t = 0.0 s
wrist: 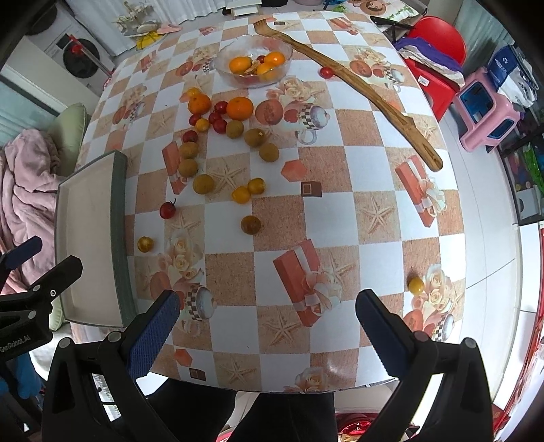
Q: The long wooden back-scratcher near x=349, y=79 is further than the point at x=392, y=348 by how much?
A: 0.189 m
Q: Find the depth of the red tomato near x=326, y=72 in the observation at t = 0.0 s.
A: 0.253 m
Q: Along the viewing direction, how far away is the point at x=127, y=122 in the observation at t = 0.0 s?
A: 0.317 m
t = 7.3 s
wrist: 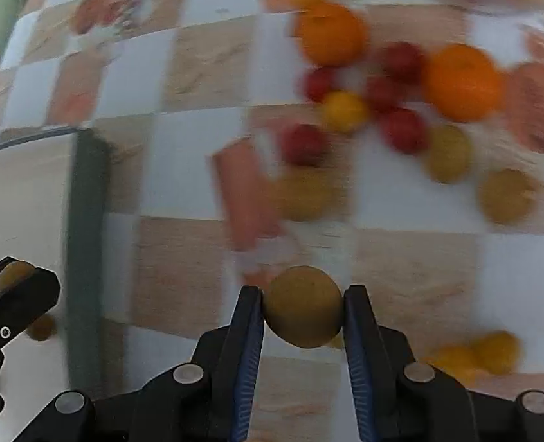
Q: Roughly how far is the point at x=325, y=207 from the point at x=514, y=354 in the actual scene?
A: 0.109 m
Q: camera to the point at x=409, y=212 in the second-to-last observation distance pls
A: 0.229 m
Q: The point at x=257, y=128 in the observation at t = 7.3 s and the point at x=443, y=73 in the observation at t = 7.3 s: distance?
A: 0.103 m
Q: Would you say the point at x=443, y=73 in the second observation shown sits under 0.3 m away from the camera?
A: yes
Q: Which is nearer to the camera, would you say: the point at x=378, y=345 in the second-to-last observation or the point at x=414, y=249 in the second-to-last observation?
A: the point at x=378, y=345 in the second-to-last observation
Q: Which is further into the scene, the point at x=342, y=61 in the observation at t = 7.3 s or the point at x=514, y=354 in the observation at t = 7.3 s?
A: the point at x=342, y=61 in the observation at t = 7.3 s
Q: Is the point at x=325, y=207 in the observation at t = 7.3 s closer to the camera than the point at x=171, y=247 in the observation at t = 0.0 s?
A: yes
